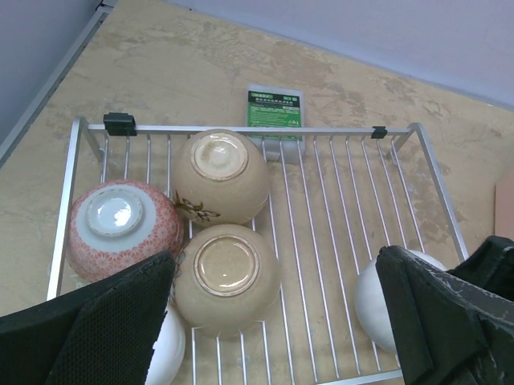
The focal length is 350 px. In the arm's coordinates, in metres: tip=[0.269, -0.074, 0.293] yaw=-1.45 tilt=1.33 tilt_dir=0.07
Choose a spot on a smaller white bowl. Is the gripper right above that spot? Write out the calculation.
Smaller white bowl: at (170, 344)
Where the gripper would land: (244, 321)
Gap right in the image ≈ -0.061 m
Gap up in the image ≈ -0.022 m
Image right, in the arm's axes = (cos(yaw), sin(yaw)) = (cos(-1.45), sin(-1.45)) = (0.121, -0.993)
Image up, in the arm's axes = (-sin(yaw), cos(yaw)) = (0.993, 0.121)
Move = gap right × image right + gap up × image up = -0.061 × (0.121, -0.993) + (-0.022) × (0.993, 0.121) = (-0.029, 0.058) m
Target = tip + move = (0.269, -0.074) + (-0.029, 0.058) = (0.240, -0.016) m
Distance to move = √((-0.029)² + 0.058²) = 0.065 m
Lined up (within 0.02 m)? 0.065 ≥ 0.02, so no
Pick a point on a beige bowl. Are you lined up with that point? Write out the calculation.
Beige bowl: at (227, 285)
Where the gripper would land: (244, 321)
Gap right in the image ≈ -0.019 m
Gap up in the image ≈ 0.026 m
Image right, in the arm's axes = (cos(yaw), sin(yaw)) = (cos(-1.45), sin(-1.45)) = (0.121, -0.993)
Image up, in the arm's axes = (-sin(yaw), cos(yaw)) = (0.993, 0.121)
Move = gap right × image right + gap up × image up = -0.019 × (0.121, -0.993) + 0.026 × (0.993, 0.121) = (0.024, 0.022) m
Target = tip + move = (0.269, -0.074) + (0.024, 0.022) = (0.293, -0.052) m
Distance to move = √(0.024² + 0.022²) = 0.033 m
Lined up (within 0.02 m)? 0.033 ≥ 0.02, so no
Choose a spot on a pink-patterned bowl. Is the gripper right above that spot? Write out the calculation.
Pink-patterned bowl: at (125, 220)
Where the gripper would land: (244, 321)
Gap right in the image ≈ -0.116 m
Gap up in the image ≈ 0.080 m
Image right, in the arm's axes = (cos(yaw), sin(yaw)) = (cos(-1.45), sin(-1.45)) = (0.121, -0.993)
Image up, in the arm's axes = (-sin(yaw), cos(yaw)) = (0.993, 0.121)
Move = gap right × image right + gap up × image up = -0.116 × (0.121, -0.993) + 0.080 × (0.993, 0.121) = (0.065, 0.125) m
Target = tip + move = (0.269, -0.074) + (0.065, 0.125) = (0.334, 0.051) m
Distance to move = √(0.065² + 0.125²) = 0.141 m
Lined up (within 0.02 m)? 0.141 ≥ 0.02, so no
